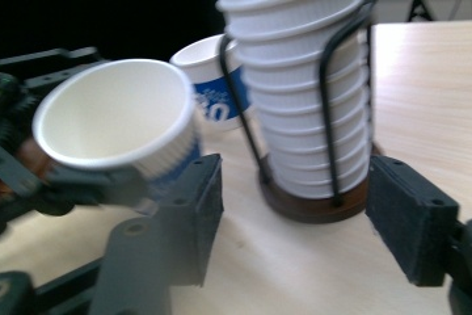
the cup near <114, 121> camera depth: 0.176 m
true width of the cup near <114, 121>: 0.084 m
